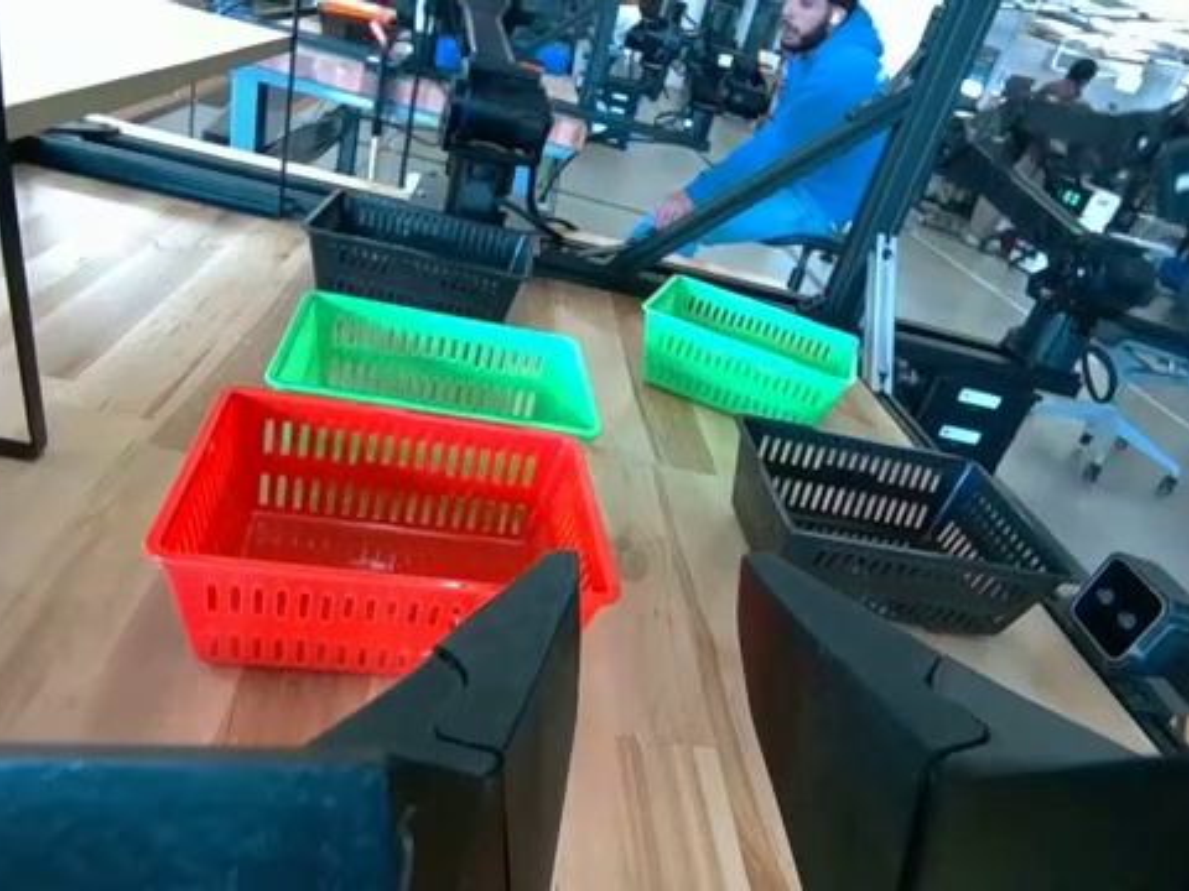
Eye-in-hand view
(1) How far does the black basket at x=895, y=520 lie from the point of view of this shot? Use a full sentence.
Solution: The distance between the lens and the black basket at x=895, y=520 is 48.9 centimeters.
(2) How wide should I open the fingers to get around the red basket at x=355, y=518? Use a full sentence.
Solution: To fit around the red basket at x=355, y=518, the fingers should spread 15.5 centimeters.
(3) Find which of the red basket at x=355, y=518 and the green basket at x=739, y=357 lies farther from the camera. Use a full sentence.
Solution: Between the red basket at x=355, y=518 and the green basket at x=739, y=357, the more distant from the lens is the green basket.
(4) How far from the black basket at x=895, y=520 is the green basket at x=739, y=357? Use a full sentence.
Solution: distance from the green basket at x=739, y=357 to the black basket at x=895, y=520 is roughly 15.2 centimeters
